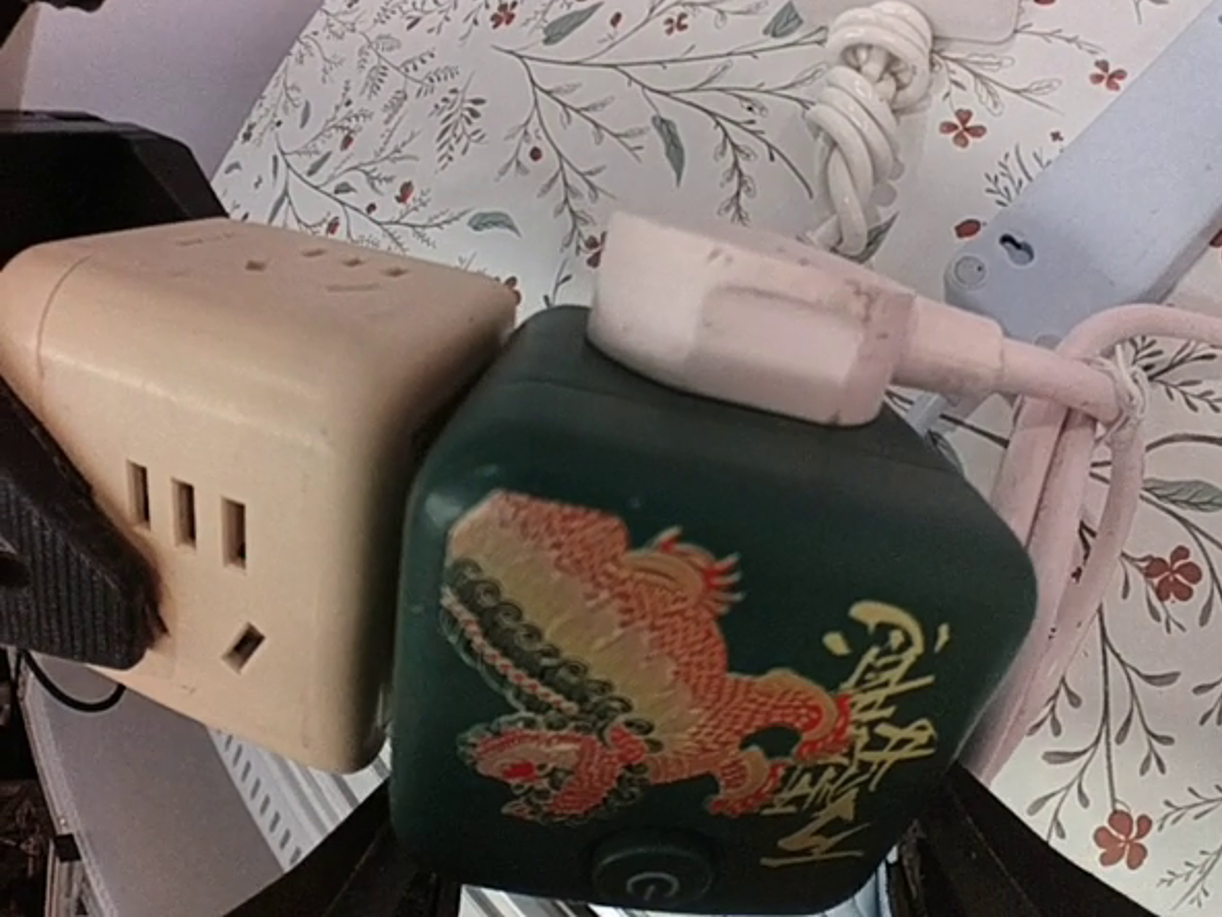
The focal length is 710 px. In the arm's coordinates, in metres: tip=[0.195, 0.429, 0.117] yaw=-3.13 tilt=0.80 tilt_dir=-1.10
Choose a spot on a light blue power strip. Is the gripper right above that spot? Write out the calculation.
Light blue power strip: pixel (1103, 234)
Spot straight below the gripper: (671, 782)
Gap right in the picture ≈ 0.088 m
Gap up in the picture ≈ 0.107 m
Picture right, in the arm's axes = (cos(yaw), sin(yaw)) = (cos(-3.13), sin(-3.13)) = (-1.000, -0.012)
Picture up, in the arm's axes = (-sin(yaw), cos(yaw)) = (0.012, -1.000)
Move = gap right × picture right + gap up × picture up = 0.088 × (-1.000, -0.012) + 0.107 × (0.012, -1.000) = (-0.087, -0.108) m
Target = tip + move = (0.195, 0.429) + (-0.087, -0.108) = (0.108, 0.321) m
Distance to move = √((-0.087)² + (-0.108)²) = 0.139 m
Lined up (within 0.02 m)? 0.139 ≥ 0.02, so no
